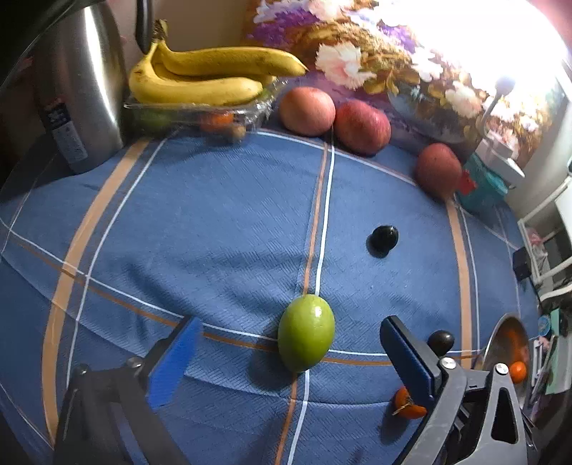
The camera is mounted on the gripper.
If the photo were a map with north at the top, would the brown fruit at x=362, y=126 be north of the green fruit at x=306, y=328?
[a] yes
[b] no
[a]
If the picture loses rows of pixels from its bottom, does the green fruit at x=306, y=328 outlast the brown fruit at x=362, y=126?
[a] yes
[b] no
[b]
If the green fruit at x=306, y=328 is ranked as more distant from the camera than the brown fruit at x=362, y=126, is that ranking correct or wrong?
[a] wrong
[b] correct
[a]
